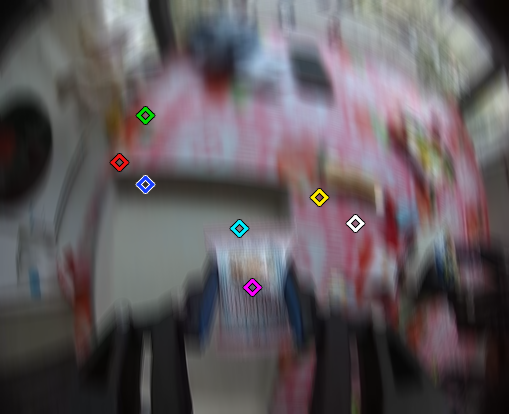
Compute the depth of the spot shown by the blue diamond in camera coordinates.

23.4 centimetres

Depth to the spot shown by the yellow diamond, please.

25.8 centimetres

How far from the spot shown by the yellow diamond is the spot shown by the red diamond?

30.6 centimetres

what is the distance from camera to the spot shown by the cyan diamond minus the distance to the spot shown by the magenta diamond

13.3 centimetres

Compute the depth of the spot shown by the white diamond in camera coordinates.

25.3 centimetres

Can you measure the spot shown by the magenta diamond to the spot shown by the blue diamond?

20.9 centimetres

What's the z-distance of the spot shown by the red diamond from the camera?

25.0 centimetres

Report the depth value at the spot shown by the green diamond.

26.9 centimetres

